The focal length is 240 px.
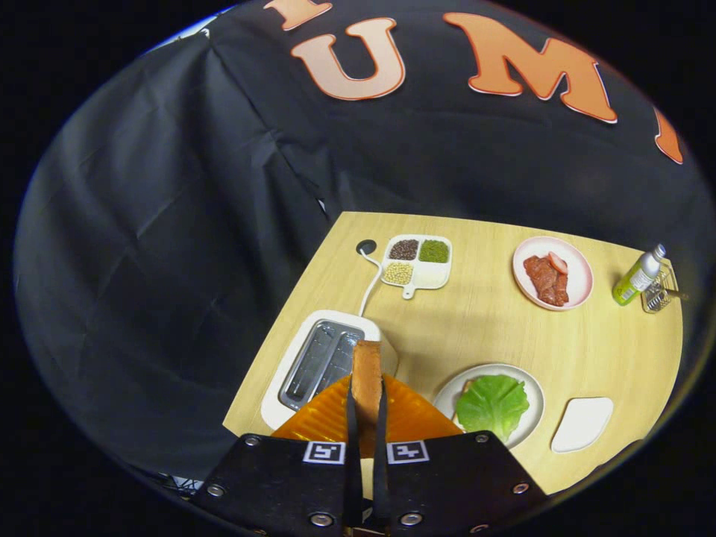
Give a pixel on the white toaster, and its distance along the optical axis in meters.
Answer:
(301, 373), 0.291 meters

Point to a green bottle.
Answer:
(637,278)

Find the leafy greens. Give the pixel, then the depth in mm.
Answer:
[492,406], 285 mm

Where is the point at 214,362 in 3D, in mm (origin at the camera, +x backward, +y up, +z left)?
(-717, -384, 528)

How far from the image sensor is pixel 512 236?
54.5 cm

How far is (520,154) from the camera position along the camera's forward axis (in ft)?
1.499

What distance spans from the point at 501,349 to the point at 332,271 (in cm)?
46.4

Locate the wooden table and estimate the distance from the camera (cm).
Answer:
[480, 328], 41.6 cm

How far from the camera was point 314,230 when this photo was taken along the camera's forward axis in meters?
1.109

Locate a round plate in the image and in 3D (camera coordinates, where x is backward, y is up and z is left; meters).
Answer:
[531,388], at (-0.286, -0.229, -0.291)

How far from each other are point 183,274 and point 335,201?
719mm

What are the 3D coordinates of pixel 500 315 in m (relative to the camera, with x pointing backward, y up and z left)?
(-0.419, -0.104, -0.281)

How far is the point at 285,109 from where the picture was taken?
2.266ft

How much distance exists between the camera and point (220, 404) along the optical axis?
683mm

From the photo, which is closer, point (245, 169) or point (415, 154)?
point (415, 154)

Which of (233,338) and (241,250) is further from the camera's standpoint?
(241,250)

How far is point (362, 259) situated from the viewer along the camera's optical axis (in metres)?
0.647

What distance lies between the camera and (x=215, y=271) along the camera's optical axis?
78.5 centimetres

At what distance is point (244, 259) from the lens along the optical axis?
0.923 meters

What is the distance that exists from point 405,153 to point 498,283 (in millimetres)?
523

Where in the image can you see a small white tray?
(582, 424)

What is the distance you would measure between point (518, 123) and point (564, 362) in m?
0.605

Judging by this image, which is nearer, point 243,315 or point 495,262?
point 495,262
